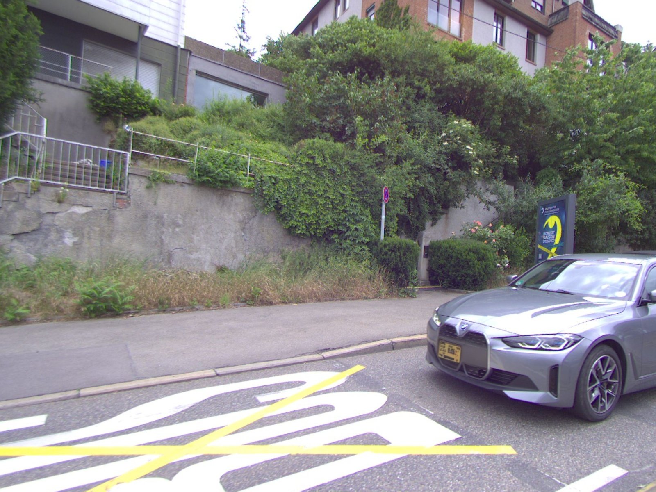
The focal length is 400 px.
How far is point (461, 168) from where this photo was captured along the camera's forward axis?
14535 millimetres

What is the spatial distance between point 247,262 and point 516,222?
969 centimetres

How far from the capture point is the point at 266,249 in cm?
1042

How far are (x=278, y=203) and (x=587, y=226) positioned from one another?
974 cm

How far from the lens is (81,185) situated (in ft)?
32.2

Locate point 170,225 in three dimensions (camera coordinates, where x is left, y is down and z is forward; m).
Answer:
(3.55, -0.44, 9.29)

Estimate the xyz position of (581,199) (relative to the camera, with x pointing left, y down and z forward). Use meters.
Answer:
(-7.93, -1.41, 12.33)

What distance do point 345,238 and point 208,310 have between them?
14.7ft

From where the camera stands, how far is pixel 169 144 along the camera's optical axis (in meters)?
11.5

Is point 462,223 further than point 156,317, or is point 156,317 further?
point 462,223

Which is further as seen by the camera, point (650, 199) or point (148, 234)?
point (650, 199)

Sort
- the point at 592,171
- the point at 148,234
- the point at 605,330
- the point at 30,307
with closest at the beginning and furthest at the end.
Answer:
1. the point at 605,330
2. the point at 30,307
3. the point at 148,234
4. the point at 592,171

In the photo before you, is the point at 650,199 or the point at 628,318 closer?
the point at 628,318

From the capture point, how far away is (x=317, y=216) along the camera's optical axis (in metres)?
10.8

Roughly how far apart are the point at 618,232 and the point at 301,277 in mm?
15212

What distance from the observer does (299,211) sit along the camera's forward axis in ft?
34.7

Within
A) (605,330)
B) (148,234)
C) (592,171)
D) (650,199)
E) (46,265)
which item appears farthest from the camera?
(650,199)

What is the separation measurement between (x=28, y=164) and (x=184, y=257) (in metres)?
4.38

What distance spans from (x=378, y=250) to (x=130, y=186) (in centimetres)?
583

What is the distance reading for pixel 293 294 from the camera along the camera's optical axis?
349 inches

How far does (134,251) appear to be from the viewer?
29.0 ft

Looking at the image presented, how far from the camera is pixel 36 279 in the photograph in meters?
6.81

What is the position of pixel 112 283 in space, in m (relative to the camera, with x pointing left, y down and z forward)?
(3.69, 0.62, 7.08)
